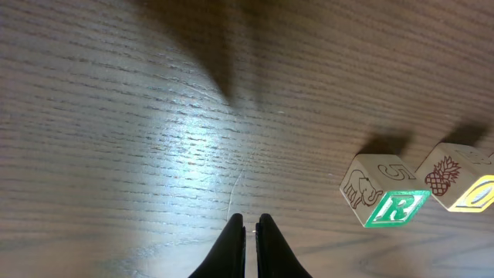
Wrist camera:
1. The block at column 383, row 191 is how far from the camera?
The depth is 12.7 centimeters.
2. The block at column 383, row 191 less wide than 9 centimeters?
yes
